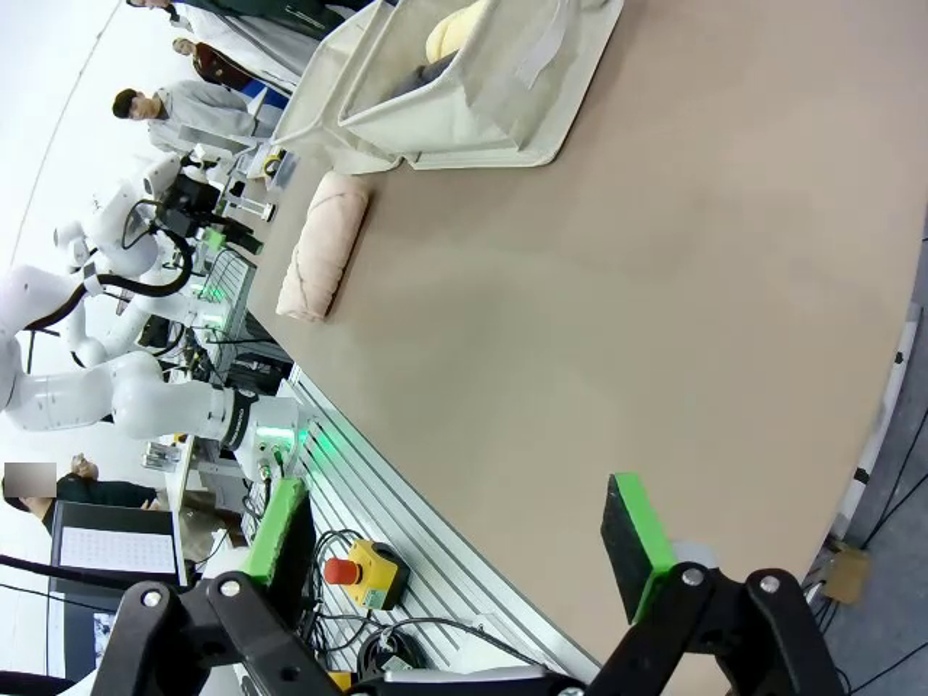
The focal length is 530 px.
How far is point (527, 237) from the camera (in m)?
0.45
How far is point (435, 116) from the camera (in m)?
0.42
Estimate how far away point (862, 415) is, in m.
0.21
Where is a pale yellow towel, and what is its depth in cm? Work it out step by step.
Position in the image: (340, 202)
Edges: (298, 317), (348, 177)
Apparent size = √((348 - 298)² + (317 - 177)²) = 149 px
True size ≈ 20.8 cm
Depth = focal length × true size / apparent size = 530 × 20.8 / 149 = 74.0 cm
